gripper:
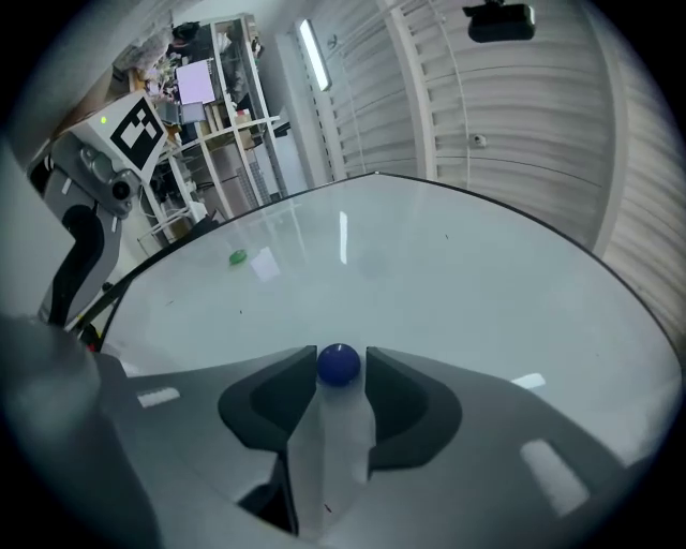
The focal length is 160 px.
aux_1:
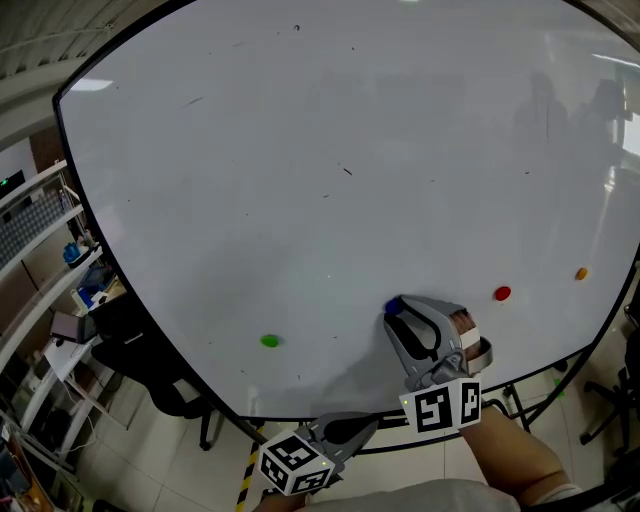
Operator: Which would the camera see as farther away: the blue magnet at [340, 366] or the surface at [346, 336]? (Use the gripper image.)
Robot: the surface at [346, 336]
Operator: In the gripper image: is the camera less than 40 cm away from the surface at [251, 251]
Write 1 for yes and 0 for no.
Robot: 1
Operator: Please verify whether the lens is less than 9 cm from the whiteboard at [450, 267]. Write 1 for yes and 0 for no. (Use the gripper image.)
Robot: 0
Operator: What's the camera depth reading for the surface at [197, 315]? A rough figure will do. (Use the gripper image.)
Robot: about 15 cm
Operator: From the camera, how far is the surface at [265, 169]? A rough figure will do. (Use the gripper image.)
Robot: about 284 cm
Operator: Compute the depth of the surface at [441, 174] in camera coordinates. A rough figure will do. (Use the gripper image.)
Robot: about 131 cm
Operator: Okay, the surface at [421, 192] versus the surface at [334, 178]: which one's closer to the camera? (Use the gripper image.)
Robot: the surface at [421, 192]
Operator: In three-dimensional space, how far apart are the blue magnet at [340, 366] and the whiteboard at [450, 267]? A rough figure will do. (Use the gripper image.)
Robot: about 16 cm
